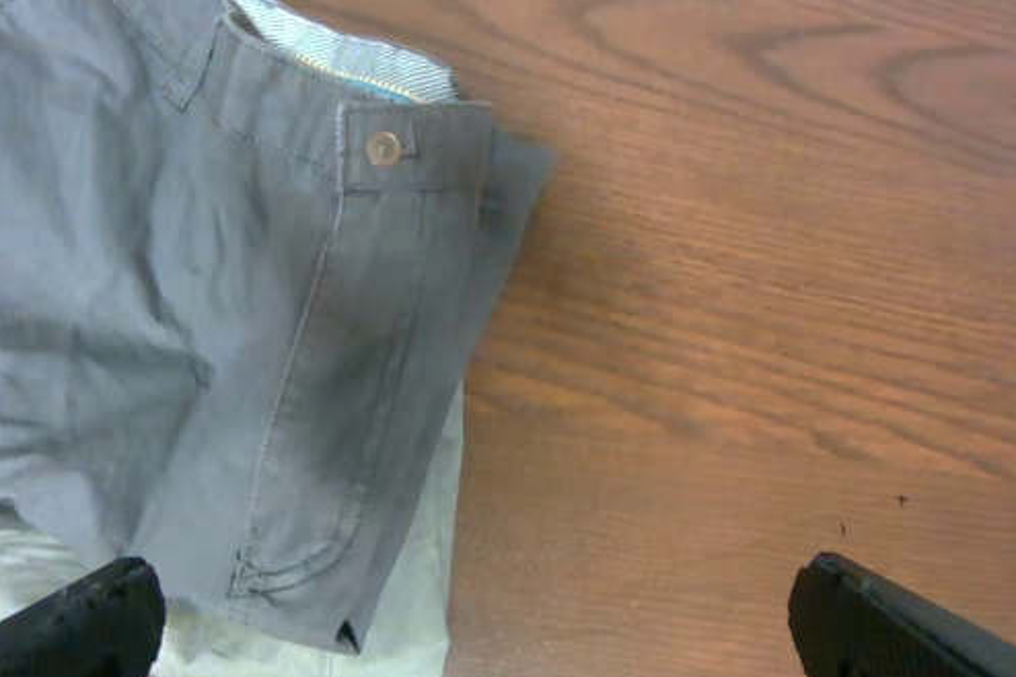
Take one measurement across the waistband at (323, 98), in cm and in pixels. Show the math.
True size ≈ 16.3 cm
Edges: (136, 25), (485, 162)
Size in the image = sqrt((485 - 136)^2 + (162 - 25)^2) = 375 px
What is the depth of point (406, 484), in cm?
26.4
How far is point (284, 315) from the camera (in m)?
0.28
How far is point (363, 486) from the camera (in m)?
0.26
